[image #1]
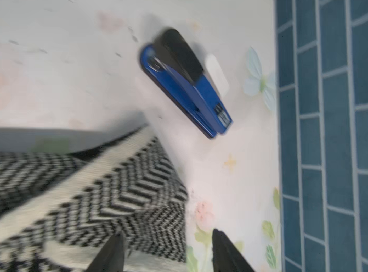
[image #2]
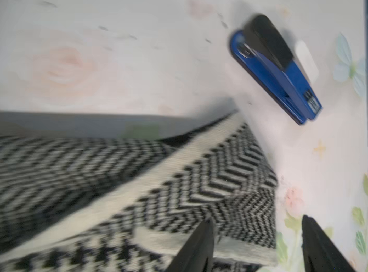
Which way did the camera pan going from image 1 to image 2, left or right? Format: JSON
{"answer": "left"}

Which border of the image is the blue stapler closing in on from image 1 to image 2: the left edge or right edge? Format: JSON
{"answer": "right edge"}

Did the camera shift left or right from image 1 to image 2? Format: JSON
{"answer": "left"}

